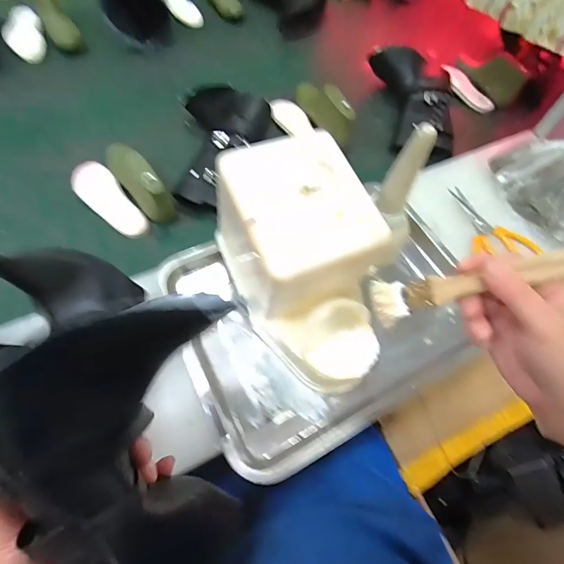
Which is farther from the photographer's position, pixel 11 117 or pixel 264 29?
pixel 264 29

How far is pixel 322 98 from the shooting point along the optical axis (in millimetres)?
655

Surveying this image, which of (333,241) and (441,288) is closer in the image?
(441,288)

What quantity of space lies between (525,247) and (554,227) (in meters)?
0.074

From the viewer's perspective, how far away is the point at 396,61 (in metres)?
0.722

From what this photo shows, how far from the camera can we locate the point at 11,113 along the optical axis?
0.650m

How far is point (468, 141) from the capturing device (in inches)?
32.93

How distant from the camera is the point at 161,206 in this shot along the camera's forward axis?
546 millimetres

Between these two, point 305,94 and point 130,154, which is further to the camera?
point 305,94

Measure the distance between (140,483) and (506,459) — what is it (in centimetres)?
23.8

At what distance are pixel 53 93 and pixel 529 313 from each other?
0.861 m

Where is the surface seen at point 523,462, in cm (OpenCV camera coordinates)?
(16.2, 12.1, 23.8)

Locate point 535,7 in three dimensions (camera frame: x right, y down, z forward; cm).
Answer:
(44.7, -48.5, 62.8)

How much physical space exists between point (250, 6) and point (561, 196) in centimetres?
82.5

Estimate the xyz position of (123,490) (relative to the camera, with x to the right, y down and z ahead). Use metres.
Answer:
(-0.083, 0.110, 0.187)

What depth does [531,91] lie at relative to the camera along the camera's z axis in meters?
0.866

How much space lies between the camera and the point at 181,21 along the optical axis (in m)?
0.850

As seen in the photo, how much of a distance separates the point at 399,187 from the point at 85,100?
2.057ft

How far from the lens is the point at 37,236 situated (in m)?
0.538

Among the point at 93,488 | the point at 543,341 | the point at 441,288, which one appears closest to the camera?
the point at 93,488

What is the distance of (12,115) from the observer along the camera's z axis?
650 millimetres

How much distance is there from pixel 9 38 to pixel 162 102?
0.369 meters

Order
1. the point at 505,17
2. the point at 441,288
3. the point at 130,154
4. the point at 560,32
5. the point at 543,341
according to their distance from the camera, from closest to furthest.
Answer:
the point at 543,341, the point at 441,288, the point at 130,154, the point at 560,32, the point at 505,17
